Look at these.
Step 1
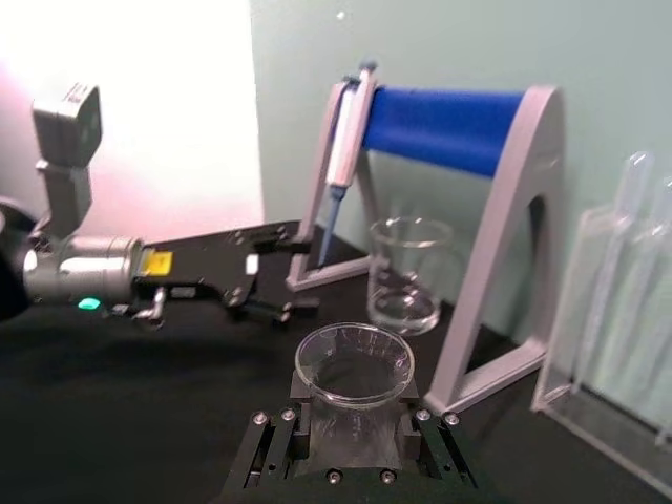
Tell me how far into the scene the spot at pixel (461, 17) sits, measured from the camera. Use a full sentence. The distance from the camera to the spot at pixel (461, 17) is 45 cm.
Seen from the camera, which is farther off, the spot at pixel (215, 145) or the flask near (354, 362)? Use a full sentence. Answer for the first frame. In terms of distance to the camera, between the spot at pixel (215, 145) and the flask near (354, 362) the larger belongs to the spot at pixel (215, 145).
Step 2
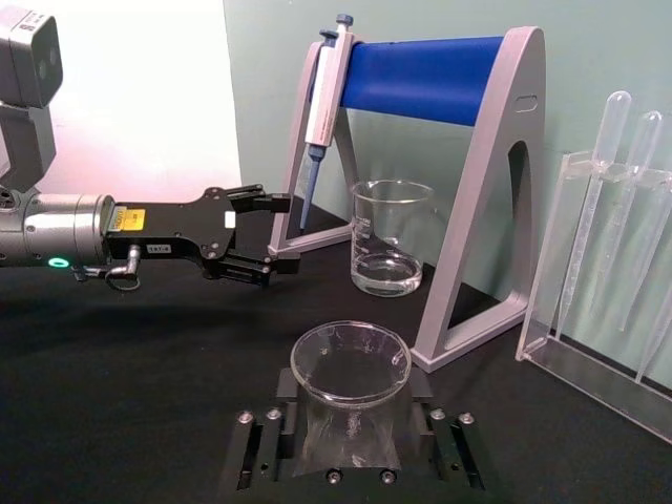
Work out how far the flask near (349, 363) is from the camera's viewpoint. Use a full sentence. The camera is separated from the flask near (349, 363) by 17 cm.
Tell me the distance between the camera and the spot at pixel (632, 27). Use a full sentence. Looking through the camera, the spot at pixel (632, 27) is about 31 cm away.
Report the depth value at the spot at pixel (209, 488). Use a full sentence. Relative to the camera, the spot at pixel (209, 488) sits at a depth of 26 cm.
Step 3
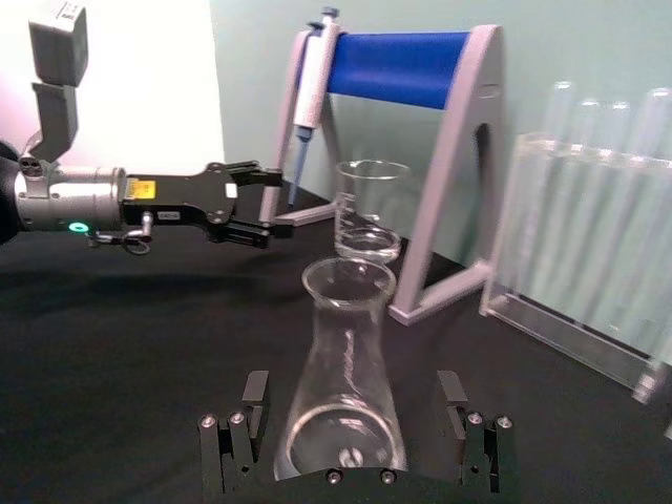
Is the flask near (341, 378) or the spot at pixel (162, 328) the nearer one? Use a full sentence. For the flask near (341, 378) versus the spot at pixel (162, 328), closer to the camera is the flask near (341, 378).
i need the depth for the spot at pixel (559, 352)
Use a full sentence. The photo places the spot at pixel (559, 352) at a depth of 38 cm.
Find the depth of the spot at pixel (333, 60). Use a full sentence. In camera coordinates, the spot at pixel (333, 60) has a depth of 50 cm.
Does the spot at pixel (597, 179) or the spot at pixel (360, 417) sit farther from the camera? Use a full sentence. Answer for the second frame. Depth comparison of the spot at pixel (597, 179) and the spot at pixel (360, 417): the farther is the spot at pixel (597, 179).
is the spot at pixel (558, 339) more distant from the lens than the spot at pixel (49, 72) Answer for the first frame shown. No
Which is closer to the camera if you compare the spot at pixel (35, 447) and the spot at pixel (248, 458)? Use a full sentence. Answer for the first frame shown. In the comparison between the spot at pixel (35, 447) and the spot at pixel (248, 458), the closer to the camera is the spot at pixel (248, 458).
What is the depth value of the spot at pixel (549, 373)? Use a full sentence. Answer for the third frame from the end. The estimated depth of the spot at pixel (549, 373) from the camera is 36 cm.
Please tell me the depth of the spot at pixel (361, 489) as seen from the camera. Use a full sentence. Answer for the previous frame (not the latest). Measured from the camera, the spot at pixel (361, 489) is 10 cm away.
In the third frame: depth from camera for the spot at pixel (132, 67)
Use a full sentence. The z-distance from the camera to the spot at pixel (132, 67) is 90 cm.
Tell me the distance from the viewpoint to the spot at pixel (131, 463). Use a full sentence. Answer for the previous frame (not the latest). Measured from the camera, the spot at pixel (131, 463) is 28 cm away.
